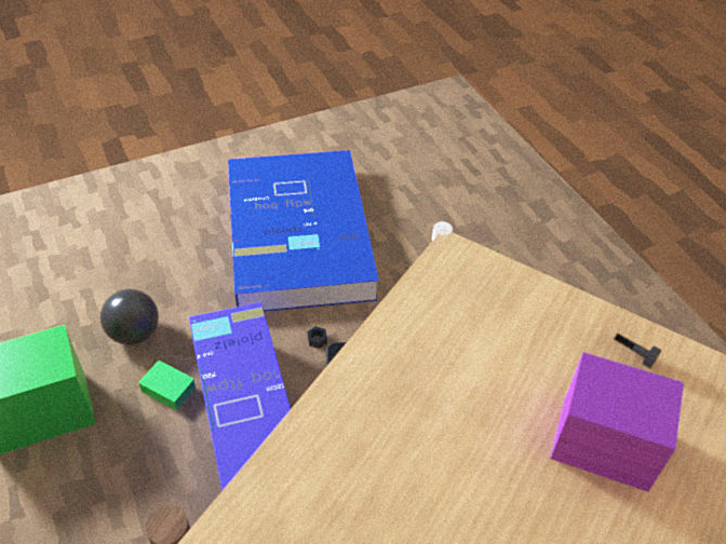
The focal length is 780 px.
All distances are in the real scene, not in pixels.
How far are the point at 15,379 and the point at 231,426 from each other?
0.193 m

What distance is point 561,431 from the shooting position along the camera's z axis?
0.367m

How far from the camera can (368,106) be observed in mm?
1085

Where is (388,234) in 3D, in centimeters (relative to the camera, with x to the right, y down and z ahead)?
(3.0, -4.4, 91.3)

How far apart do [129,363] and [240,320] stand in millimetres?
134

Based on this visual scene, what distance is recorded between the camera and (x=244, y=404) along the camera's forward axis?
67.4 cm

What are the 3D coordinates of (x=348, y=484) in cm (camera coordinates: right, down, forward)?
(-0.7, 10.2, 37.4)

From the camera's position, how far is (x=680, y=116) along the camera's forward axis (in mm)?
2696

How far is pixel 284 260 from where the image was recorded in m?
0.835

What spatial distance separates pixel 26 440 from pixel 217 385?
7.40 inches

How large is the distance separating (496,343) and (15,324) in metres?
0.575

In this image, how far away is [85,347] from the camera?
0.791 metres

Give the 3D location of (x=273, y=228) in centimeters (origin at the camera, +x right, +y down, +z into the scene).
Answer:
(-9.9, -4.9, 86.8)

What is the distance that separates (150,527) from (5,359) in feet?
0.681

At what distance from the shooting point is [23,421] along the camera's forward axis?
27.07 inches

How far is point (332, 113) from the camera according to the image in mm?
1071

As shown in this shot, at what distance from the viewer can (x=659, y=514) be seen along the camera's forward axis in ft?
1.207

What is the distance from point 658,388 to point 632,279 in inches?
21.07
